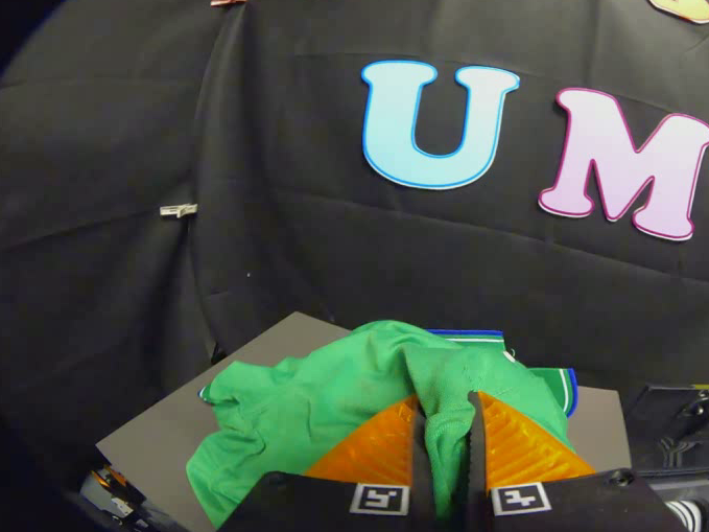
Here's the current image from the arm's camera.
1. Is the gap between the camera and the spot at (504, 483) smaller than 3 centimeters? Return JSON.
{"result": false}
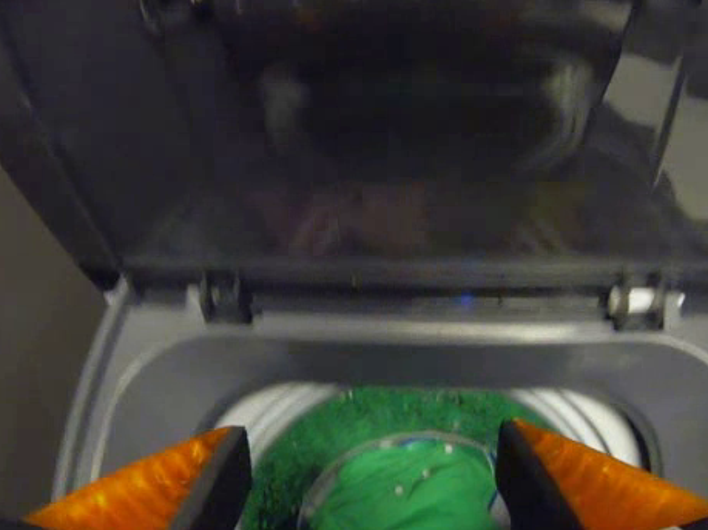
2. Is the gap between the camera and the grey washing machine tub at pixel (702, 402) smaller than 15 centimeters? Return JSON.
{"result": false}
